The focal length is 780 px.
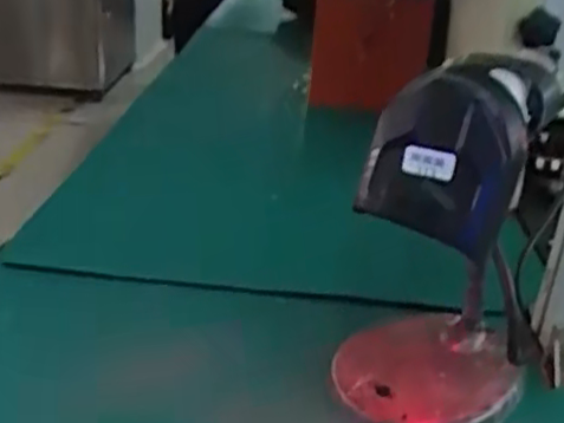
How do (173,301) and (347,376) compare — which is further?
(173,301)

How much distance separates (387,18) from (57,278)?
643 millimetres

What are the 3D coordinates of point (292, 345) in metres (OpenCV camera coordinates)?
(0.007, 0.094, 0.549)

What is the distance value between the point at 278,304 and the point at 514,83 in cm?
24.1

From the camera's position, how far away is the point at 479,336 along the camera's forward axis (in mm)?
530

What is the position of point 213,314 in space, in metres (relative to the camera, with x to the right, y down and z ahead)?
(-0.051, 0.077, 0.580)

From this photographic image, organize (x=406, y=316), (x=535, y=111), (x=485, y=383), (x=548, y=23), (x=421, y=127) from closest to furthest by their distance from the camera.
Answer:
(x=421, y=127), (x=535, y=111), (x=485, y=383), (x=406, y=316), (x=548, y=23)

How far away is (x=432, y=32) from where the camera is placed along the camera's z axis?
1106 millimetres

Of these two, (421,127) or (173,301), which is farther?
(173,301)

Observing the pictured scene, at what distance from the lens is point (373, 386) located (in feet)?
1.606

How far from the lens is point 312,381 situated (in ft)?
1.693

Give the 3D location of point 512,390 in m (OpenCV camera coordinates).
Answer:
(0.146, 0.113, 0.499)

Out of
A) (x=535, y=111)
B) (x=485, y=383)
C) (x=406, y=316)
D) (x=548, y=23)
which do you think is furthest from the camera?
(x=548, y=23)

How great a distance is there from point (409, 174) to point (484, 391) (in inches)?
6.85

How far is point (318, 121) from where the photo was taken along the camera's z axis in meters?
1.149

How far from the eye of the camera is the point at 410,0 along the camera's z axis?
3.424 ft

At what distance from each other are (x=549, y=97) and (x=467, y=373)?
0.177 metres

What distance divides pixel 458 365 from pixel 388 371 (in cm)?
4.4

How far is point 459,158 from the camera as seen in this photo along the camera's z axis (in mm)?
381

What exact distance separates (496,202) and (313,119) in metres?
0.758

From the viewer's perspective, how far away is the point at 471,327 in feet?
1.737

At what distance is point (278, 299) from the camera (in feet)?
1.937
